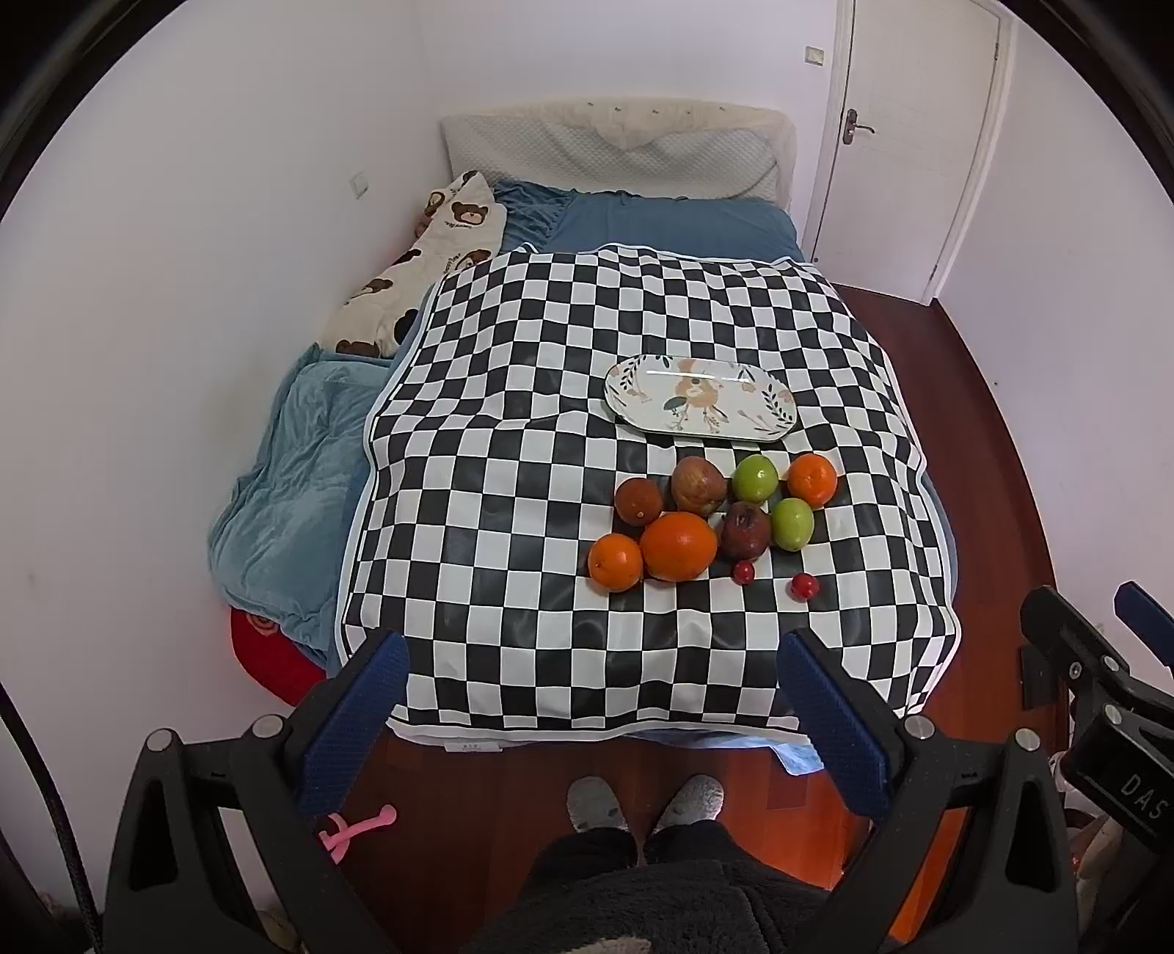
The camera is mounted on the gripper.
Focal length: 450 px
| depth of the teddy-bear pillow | 120.6 centimeters |
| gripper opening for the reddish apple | 6.7 centimeters |
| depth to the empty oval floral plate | 63.3 centimeters |
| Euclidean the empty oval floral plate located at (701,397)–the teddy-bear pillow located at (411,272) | 109.1 centimeters |
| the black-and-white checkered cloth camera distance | 54.0 centimeters |
